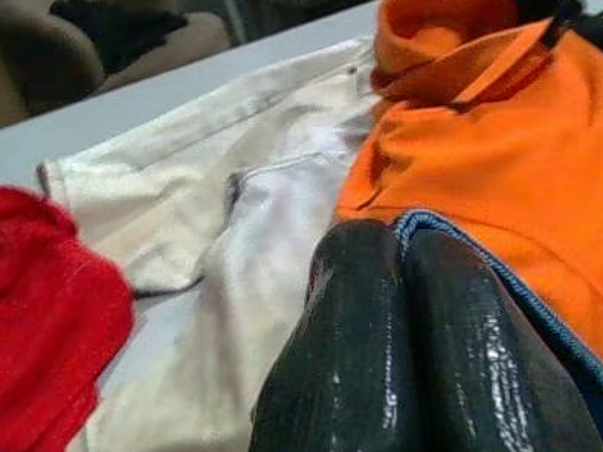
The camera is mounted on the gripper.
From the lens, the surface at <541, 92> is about 36.8 centimetres away.
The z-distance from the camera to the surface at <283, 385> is 6.8 centimetres.
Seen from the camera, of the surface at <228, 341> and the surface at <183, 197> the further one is the surface at <183, 197>.
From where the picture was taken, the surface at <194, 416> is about 34.9 centimetres away.
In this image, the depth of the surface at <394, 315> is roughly 7.0 centimetres.
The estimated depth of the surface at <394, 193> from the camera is 35.0 centimetres.
